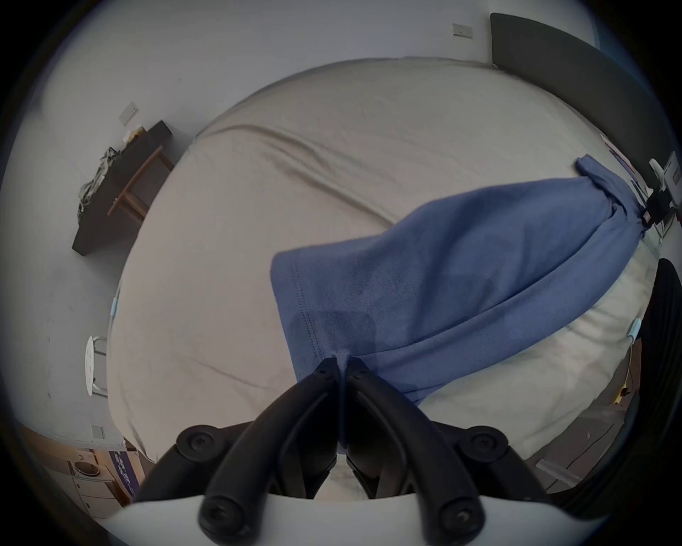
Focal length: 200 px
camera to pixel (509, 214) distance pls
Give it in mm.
Around 146 millimeters.
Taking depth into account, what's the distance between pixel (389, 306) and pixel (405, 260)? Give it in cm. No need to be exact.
Around 4 centimeters.
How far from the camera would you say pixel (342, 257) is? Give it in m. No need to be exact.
Around 0.15 meters.
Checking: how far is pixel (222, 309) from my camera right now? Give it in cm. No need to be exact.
Around 19 centimeters.
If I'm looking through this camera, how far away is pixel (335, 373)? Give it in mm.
Around 89 millimeters.
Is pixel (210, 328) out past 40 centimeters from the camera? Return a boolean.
False
